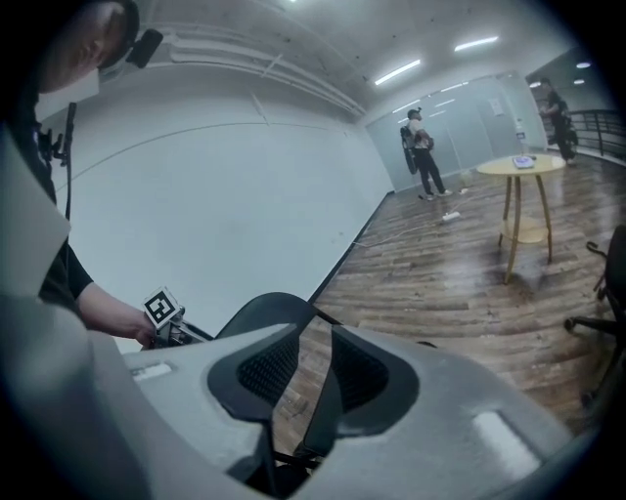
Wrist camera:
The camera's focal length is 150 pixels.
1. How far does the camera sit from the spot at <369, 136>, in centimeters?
Somewhere near 363.4 cm.
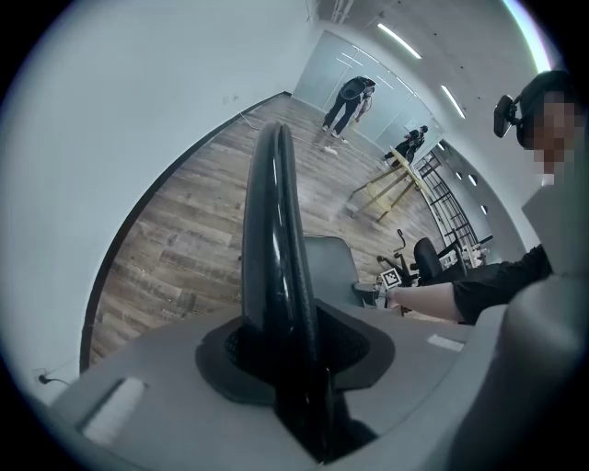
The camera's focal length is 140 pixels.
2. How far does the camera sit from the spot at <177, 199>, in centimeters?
Somewhere near 76.9 cm.
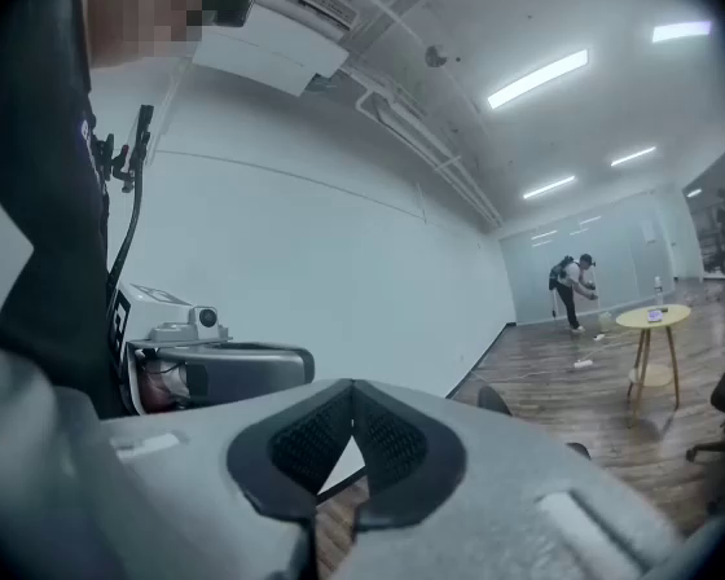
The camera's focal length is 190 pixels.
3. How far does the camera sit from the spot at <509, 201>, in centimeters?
Somewhere near 419.5 cm.
